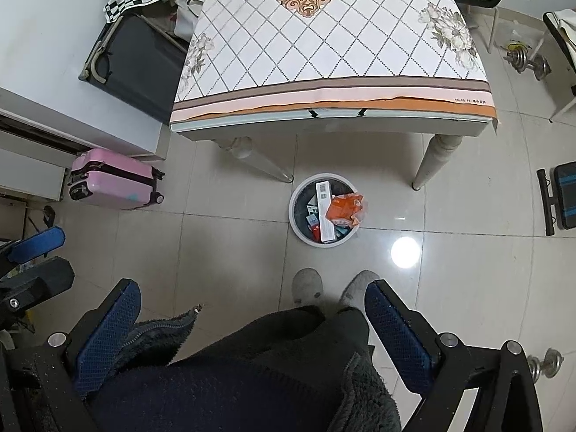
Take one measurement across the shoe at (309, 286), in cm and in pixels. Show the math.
Actual size ~ 13.8 cm
Edge pixels: (291, 287), (323, 286)
Apparent size = sqrt((323 - 291)**2 + (287 - 286)**2) = 32 px
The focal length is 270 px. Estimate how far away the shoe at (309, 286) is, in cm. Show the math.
Distance from the camera = focal length * actual size / apparent size = 270 * 13.8 / 32 = 116.4 cm
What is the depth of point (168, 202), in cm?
156.4
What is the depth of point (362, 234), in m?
1.078
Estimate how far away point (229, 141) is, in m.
0.746
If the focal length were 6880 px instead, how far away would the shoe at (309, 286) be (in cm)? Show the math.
Distance from the camera = focal length * actual size / apparent size = 6880 * 13.8 / 32 = 2967.0 cm
